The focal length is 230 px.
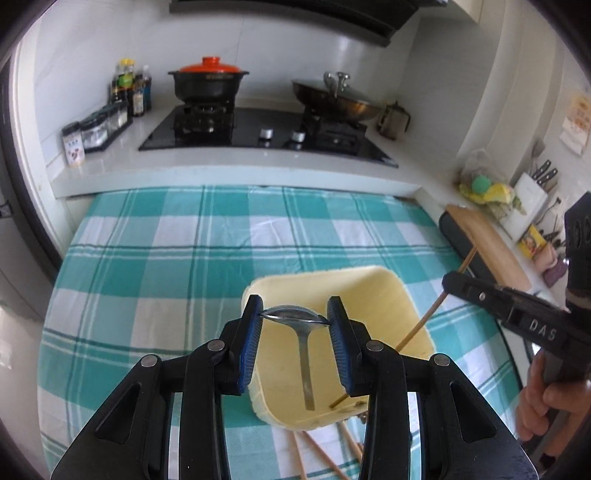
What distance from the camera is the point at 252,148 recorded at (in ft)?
1.693

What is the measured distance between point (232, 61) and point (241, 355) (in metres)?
1.007

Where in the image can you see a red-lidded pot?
[209,83]

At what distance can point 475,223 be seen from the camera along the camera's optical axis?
0.490 metres

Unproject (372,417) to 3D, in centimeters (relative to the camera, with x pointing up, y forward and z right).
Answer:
(-4.9, 4.8, 2.2)

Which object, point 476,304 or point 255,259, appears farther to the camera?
point 255,259

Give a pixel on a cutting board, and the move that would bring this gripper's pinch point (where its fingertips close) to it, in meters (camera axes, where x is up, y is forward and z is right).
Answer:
(488, 247), offset (0.026, 0.287, 0.489)

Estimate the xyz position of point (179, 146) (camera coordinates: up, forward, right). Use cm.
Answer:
(23.6, 46.3, -27.4)

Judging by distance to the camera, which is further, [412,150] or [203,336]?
[412,150]

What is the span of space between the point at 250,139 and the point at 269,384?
0.545 m

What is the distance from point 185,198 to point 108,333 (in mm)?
299

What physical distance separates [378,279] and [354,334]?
0.158m

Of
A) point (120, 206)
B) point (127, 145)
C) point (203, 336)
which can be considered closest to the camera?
point (203, 336)

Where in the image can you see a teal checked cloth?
[155, 266]

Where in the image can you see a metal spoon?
(305, 358)

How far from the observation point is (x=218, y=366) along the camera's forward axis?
6.9cm

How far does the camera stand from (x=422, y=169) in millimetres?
719

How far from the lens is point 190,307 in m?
0.279

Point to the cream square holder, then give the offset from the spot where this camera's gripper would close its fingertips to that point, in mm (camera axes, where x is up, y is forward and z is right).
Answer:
[392,292], offset (-15, 89, 103)

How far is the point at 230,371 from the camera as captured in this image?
0.068m

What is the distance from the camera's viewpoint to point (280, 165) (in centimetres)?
48.2

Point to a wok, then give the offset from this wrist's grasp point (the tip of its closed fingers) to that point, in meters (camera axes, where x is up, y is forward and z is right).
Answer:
(336,100), offset (0.437, 0.407, 0.121)

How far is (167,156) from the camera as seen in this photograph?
0.429 m
